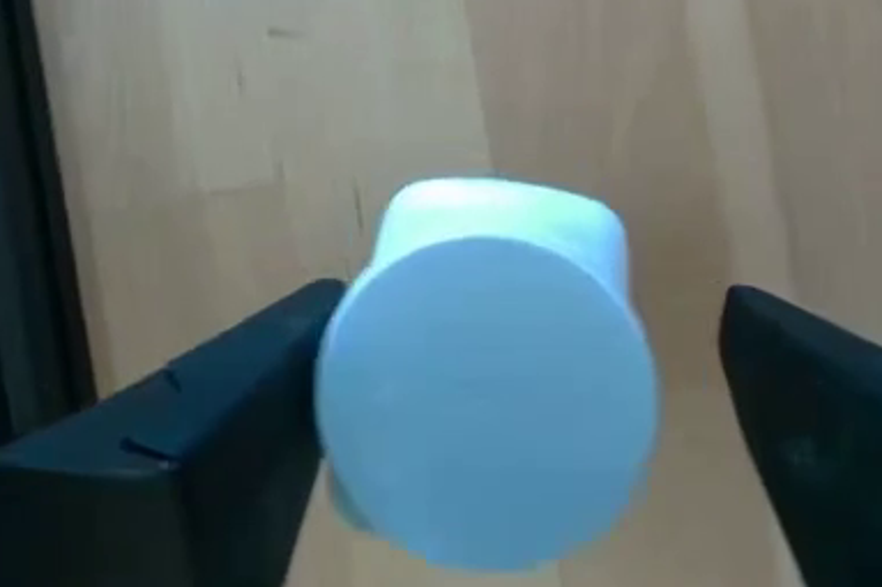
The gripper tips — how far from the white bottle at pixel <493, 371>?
Approximately 1.3in.
